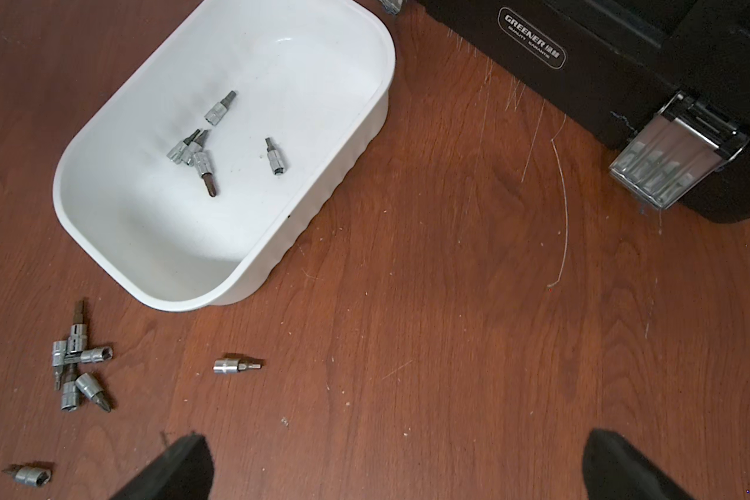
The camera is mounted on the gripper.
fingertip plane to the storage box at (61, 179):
0.20 meters.
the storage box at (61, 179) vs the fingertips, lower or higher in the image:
Higher.
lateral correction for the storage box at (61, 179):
Left.
